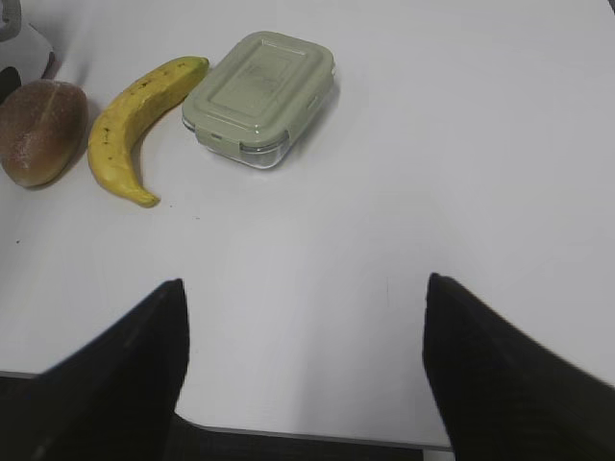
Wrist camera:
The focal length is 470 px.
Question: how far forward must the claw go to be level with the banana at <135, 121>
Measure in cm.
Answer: Approx. 35.4 cm

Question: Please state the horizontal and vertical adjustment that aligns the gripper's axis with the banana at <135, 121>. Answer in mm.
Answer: Left 156 mm, down 35 mm

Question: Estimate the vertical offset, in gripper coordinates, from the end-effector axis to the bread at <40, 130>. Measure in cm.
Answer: Down 3.3 cm

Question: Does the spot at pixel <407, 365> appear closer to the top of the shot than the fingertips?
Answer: No

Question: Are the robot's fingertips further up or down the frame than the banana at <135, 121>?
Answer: Down

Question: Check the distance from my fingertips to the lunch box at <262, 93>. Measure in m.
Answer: Approx. 0.326 m

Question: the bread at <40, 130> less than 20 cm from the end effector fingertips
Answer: No

